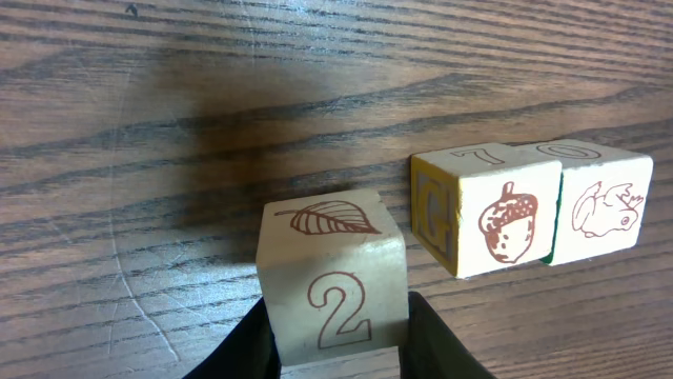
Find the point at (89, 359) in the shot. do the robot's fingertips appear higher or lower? higher
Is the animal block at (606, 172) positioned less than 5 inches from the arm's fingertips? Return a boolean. true
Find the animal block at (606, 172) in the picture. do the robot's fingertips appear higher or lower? lower
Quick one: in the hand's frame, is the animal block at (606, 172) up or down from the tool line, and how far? up: 1.4 inches
